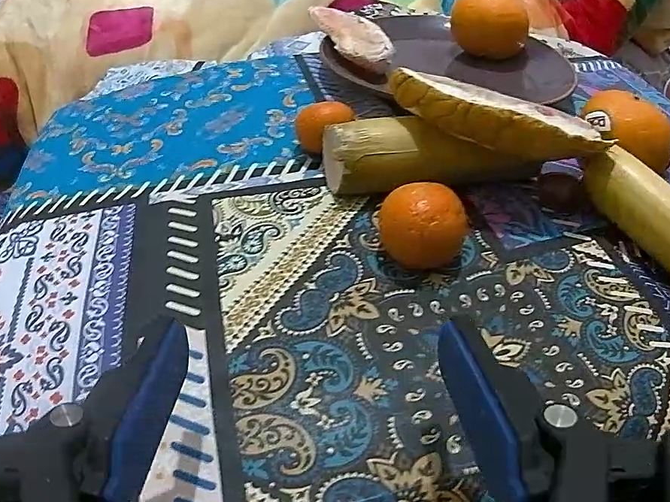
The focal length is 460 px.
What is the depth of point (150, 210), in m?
0.224
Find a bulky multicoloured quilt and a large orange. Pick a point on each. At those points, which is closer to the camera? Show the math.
Bulky multicoloured quilt: pixel (86, 10), depth ≈ 54.9 cm
Large orange: pixel (419, 220), depth ≈ 17.5 cm
Comparison: 17.5 < 54.9
Closer to the camera: large orange
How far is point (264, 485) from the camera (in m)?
0.119
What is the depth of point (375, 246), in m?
0.201
